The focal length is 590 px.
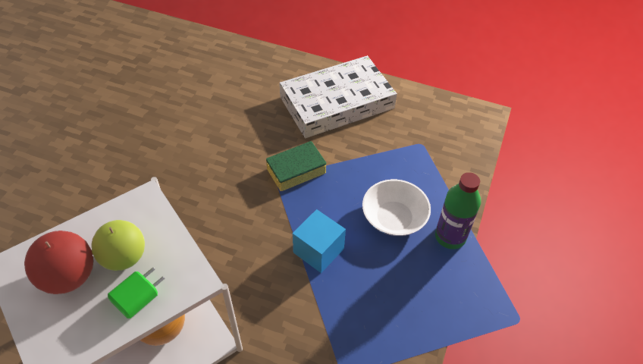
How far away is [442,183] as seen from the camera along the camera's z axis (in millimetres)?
1094

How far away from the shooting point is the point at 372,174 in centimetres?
110.6

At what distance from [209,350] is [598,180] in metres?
1.77

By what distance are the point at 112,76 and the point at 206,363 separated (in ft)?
2.25

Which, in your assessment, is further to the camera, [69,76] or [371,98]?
[69,76]

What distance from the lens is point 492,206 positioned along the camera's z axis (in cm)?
208.8

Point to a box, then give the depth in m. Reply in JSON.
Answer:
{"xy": [337, 95], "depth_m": 1.173}

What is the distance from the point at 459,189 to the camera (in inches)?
35.95

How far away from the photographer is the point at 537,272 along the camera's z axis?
192.8 centimetres

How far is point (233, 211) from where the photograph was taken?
1049mm

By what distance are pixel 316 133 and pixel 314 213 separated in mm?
239

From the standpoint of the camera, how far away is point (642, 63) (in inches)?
101.26

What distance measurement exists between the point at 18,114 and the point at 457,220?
0.89 metres

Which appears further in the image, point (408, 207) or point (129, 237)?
point (408, 207)

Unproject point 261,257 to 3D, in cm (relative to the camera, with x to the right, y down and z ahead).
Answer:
(-10.1, 12.7, 99.3)

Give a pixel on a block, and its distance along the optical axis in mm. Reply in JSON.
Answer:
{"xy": [318, 240], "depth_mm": 942}

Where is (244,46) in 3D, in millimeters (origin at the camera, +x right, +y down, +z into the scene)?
(-174, -305, 1326)

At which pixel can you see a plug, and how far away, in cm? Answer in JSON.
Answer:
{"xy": [133, 293], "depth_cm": 70.3}

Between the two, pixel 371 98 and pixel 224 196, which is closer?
pixel 224 196

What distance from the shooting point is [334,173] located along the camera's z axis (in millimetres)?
1106

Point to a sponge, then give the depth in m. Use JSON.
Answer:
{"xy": [296, 165], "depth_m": 1.075}
